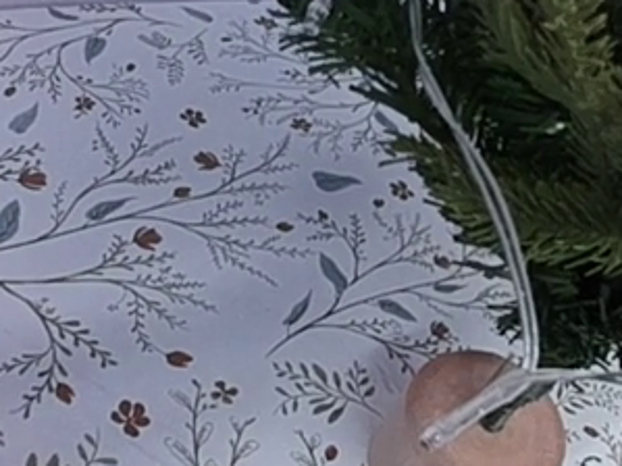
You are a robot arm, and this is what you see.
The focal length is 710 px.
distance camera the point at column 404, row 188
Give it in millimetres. 460 mm
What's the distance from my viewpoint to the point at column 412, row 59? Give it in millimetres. 170 mm
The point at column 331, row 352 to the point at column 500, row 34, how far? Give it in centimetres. 23.5 cm
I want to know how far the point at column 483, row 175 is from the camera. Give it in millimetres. 174 mm
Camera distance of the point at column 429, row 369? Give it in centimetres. 30.3 cm
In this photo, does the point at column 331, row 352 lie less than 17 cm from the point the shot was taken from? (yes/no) no
